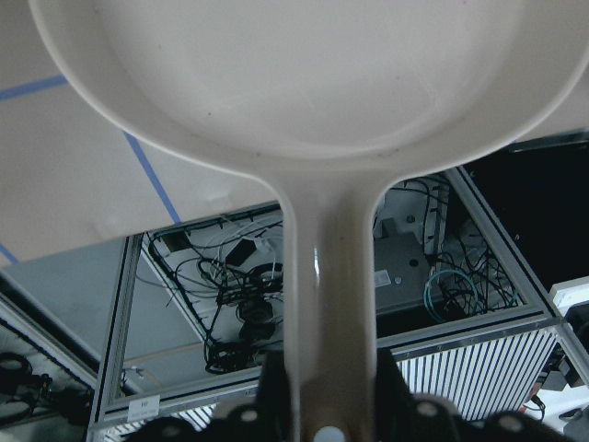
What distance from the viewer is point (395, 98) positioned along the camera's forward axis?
213mm

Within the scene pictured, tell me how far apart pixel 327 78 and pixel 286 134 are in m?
0.034

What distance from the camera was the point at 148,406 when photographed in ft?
3.398

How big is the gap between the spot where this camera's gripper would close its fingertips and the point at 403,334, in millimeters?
909

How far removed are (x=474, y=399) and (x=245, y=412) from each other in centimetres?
128.9

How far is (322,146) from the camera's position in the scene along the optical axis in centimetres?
21.4

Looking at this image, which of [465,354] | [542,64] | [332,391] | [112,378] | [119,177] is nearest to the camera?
[332,391]

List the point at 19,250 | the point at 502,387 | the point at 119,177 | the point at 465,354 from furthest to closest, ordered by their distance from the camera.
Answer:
the point at 502,387 → the point at 465,354 → the point at 19,250 → the point at 119,177

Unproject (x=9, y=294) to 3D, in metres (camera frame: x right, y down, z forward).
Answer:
(-1.117, 0.280, 1.661)

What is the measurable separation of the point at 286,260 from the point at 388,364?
0.050 meters

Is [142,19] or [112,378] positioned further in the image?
[112,378]

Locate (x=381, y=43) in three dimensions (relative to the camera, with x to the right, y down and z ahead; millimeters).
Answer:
(42, -88, 210)

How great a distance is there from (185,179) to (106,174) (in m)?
0.093

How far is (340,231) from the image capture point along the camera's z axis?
0.154 metres

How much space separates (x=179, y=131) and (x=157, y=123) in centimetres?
1.3

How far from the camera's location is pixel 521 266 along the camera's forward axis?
3.586 ft

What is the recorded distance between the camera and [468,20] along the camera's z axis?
20.6 cm

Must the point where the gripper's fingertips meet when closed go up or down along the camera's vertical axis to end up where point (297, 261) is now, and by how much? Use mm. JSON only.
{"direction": "up", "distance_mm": 44}

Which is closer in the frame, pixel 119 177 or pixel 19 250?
pixel 119 177

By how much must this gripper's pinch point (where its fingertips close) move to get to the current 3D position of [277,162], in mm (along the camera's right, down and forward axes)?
(-20, -84, 28)

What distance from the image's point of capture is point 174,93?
0.209 m

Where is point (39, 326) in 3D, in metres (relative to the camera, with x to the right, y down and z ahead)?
(-1.056, 0.428, 1.752)

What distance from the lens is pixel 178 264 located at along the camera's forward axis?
5.278 feet

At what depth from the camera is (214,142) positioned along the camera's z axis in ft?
0.690

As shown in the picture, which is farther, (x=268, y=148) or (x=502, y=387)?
(x=502, y=387)

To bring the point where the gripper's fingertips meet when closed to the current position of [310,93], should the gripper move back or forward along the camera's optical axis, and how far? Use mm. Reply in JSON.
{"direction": "forward", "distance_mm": 53}

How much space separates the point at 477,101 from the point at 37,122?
445mm
